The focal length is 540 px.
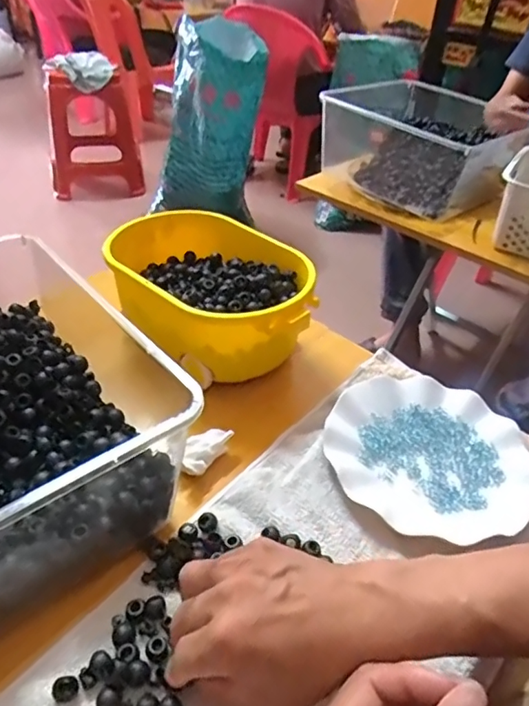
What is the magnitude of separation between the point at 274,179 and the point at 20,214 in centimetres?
112.0

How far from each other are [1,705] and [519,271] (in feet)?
2.637

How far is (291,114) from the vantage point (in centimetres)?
204.8

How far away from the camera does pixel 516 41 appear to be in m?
1.519

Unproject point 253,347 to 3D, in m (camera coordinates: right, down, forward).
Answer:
(-0.010, -0.005, 0.516)

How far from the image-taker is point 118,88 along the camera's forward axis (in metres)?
1.980

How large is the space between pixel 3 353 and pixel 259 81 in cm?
132.2

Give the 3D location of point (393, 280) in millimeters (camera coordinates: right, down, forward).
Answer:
(374, -210, 1551)

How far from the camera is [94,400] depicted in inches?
18.35

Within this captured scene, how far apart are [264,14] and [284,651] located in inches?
74.50

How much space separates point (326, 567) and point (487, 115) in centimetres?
110.7

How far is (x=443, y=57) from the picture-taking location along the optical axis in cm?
173.4

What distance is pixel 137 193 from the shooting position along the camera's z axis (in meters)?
2.132

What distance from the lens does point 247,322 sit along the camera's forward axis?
49.9 centimetres

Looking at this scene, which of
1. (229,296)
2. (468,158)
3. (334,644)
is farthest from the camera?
(468,158)

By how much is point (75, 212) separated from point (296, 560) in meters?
2.111

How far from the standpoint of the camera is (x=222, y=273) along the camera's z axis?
59.0cm

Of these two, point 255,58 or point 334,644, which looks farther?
point 255,58

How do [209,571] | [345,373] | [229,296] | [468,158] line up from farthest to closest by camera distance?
[468,158] > [345,373] > [229,296] > [209,571]

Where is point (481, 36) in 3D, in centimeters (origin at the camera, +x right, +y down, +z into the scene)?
(64.6, -94.0, 159.2)

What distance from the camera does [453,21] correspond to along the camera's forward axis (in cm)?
163.1

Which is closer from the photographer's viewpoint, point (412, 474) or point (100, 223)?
point (412, 474)

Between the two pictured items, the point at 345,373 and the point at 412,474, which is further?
the point at 345,373
